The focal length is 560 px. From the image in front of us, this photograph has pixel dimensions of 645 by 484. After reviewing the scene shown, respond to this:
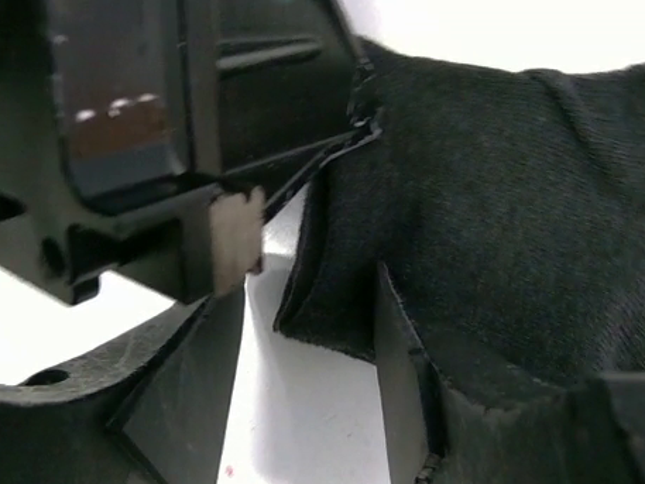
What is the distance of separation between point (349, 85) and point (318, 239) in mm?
42

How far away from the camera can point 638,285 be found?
136 millimetres

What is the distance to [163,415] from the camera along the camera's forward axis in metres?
0.080

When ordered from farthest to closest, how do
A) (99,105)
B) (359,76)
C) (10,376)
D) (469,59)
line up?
(10,376), (469,59), (359,76), (99,105)

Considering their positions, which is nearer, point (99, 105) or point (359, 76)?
point (99, 105)

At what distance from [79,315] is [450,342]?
12.1 centimetres

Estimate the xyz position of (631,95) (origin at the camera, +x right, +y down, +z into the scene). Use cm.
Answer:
(7.8, -3.7, 13.6)

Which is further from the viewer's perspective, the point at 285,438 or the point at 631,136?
the point at 285,438

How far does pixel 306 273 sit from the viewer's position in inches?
5.71

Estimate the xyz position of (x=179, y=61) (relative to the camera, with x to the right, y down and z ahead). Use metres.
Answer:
(-0.016, -0.020, 0.062)

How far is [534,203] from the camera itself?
140 mm

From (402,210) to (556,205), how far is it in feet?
0.127

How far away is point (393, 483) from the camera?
104 mm

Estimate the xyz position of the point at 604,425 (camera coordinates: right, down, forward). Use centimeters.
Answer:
(1.7, 1.1, 3.3)

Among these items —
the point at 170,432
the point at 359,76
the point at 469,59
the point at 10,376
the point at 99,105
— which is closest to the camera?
the point at 99,105

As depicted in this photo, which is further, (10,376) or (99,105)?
(10,376)

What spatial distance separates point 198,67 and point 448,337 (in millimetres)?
61

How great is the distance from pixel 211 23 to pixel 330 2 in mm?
50

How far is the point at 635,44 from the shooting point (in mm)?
139

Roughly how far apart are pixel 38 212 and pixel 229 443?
118 mm

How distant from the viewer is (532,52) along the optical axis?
143mm

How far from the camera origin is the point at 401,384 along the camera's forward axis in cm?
9.0

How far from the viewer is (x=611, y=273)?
0.137 m
